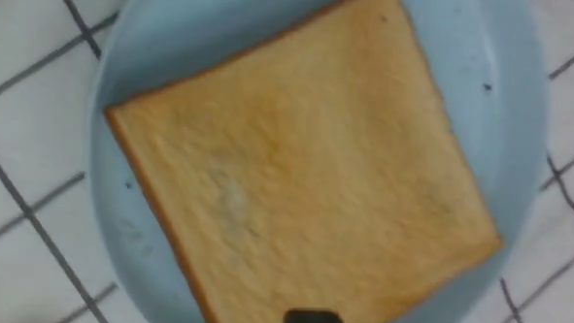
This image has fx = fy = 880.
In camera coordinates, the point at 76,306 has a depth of 289 millimeters.
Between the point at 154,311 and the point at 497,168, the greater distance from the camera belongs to the point at 497,168.
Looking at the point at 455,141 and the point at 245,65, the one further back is the point at 455,141.
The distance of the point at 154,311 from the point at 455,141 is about 127 millimeters.
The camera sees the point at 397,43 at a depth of 314 millimeters.
